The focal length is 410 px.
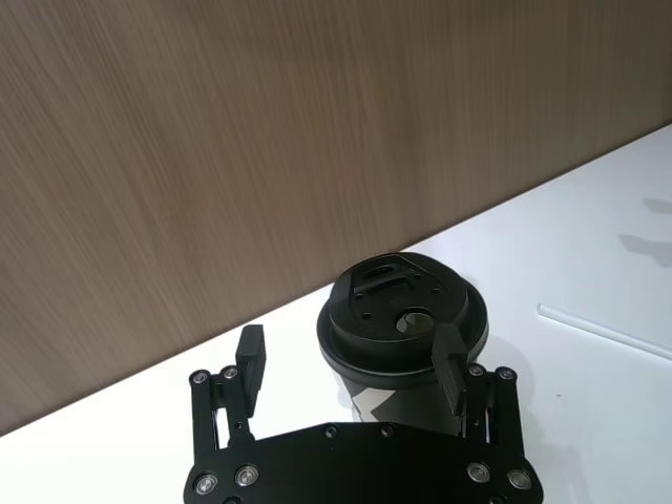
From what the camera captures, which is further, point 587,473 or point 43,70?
point 43,70

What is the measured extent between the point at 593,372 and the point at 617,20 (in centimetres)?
43.2

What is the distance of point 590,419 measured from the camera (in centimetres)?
24.1

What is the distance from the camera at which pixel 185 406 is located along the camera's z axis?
326 mm

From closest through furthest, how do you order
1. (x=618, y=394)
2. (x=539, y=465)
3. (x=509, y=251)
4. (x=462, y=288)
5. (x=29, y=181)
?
1. (x=462, y=288)
2. (x=539, y=465)
3. (x=618, y=394)
4. (x=29, y=181)
5. (x=509, y=251)

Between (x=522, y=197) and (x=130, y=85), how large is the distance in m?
0.418

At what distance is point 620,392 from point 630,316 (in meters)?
0.076

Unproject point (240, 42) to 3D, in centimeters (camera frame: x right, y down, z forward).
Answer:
(-7.0, -15.8, 30.6)

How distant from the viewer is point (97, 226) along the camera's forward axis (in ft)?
1.018

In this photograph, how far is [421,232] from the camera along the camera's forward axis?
0.462 metres

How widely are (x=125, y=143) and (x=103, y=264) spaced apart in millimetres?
96

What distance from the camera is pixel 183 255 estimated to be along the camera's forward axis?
0.349 m

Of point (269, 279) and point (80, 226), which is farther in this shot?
point (269, 279)

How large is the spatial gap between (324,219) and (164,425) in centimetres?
22.1

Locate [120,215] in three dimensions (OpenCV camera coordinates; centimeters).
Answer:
(-16.5, -2.9, 31.5)

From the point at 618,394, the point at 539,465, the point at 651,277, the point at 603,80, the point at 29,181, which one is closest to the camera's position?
the point at 539,465

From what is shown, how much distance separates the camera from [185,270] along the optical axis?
1.164 ft

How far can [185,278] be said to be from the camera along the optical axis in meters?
0.358

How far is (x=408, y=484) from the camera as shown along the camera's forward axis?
4.14 inches

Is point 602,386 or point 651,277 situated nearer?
point 602,386

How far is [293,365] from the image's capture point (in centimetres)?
33.6

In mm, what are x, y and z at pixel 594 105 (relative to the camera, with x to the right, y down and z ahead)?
(325, -186, 511)

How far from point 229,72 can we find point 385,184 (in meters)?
0.179
